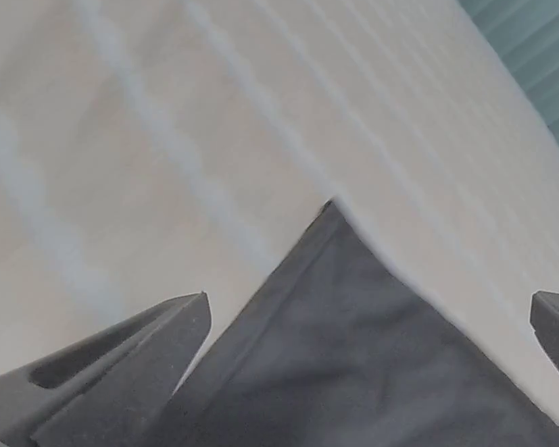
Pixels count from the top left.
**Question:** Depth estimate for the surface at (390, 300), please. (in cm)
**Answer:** The camera is 22.5 cm from the surface at (390, 300).

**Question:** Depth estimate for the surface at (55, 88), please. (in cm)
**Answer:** The camera is 16.0 cm from the surface at (55, 88).

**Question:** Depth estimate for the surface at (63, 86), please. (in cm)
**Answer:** The camera is 16.2 cm from the surface at (63, 86).

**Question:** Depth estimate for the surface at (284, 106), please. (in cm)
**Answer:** The camera is 24.8 cm from the surface at (284, 106).

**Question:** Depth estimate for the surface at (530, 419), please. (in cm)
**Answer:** The camera is 26.0 cm from the surface at (530, 419).

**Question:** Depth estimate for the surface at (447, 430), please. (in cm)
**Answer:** The camera is 21.1 cm from the surface at (447, 430).

